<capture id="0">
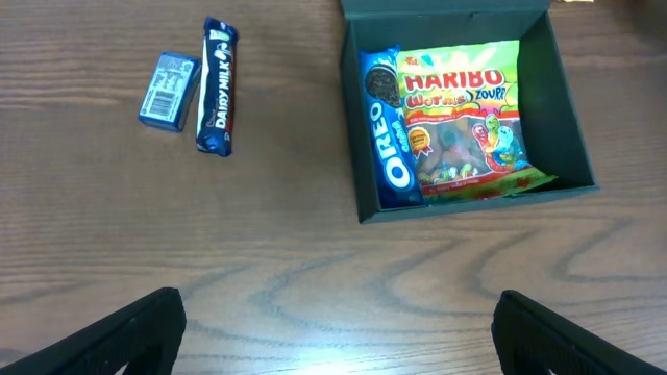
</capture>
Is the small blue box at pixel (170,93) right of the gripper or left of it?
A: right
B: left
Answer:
B
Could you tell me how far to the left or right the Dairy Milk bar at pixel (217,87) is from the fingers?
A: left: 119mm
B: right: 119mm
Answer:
A
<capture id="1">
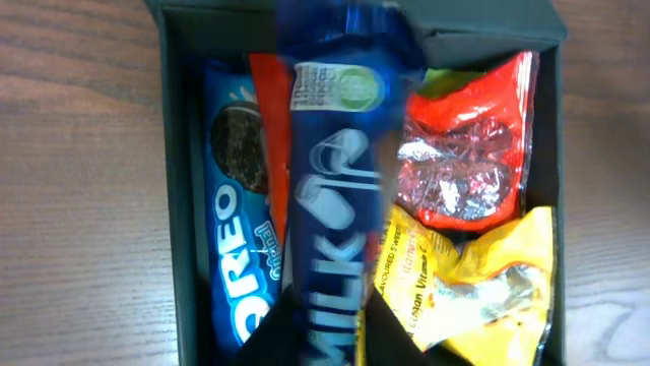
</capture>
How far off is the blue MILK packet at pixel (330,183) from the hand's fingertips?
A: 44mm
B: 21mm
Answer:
A
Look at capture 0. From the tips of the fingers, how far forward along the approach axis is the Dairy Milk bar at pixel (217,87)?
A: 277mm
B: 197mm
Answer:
A
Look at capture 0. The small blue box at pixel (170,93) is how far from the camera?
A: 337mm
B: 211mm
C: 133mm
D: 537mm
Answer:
A
